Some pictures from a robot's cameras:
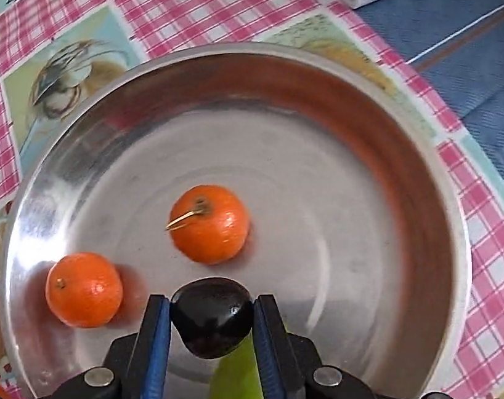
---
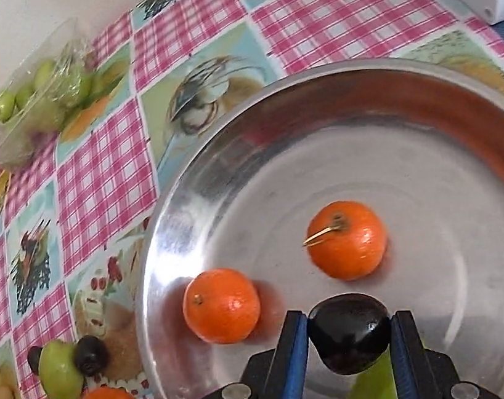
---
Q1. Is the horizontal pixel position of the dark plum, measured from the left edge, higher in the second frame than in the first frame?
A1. Yes

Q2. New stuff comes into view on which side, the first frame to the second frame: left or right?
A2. Left

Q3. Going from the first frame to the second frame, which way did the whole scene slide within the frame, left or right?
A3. Right

